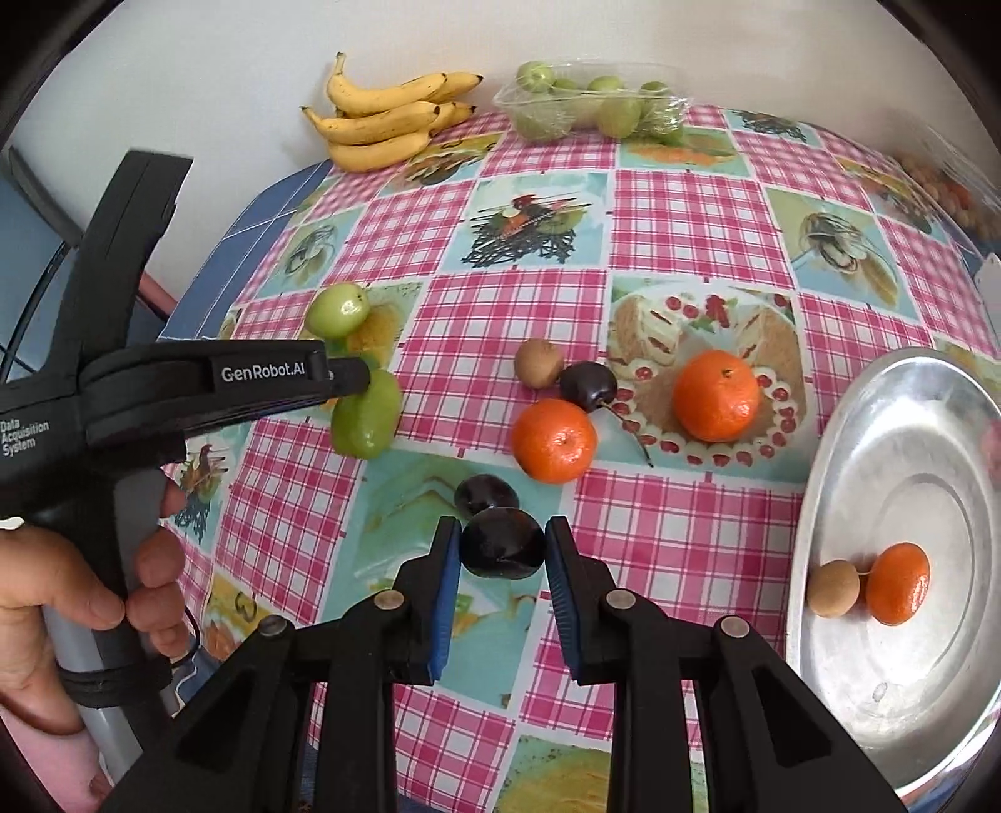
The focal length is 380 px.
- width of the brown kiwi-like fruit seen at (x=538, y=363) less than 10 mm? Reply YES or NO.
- NO
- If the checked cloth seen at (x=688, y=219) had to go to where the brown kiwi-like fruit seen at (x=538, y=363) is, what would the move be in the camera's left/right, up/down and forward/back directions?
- 111 mm to the left; 113 mm down; 31 mm back
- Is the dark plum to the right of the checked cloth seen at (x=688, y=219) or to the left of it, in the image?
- left
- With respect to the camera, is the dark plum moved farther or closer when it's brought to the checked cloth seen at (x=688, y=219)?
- farther
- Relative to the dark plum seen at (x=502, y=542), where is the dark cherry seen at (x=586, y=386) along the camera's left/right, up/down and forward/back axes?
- 38 mm to the right; 52 mm up; 58 mm forward
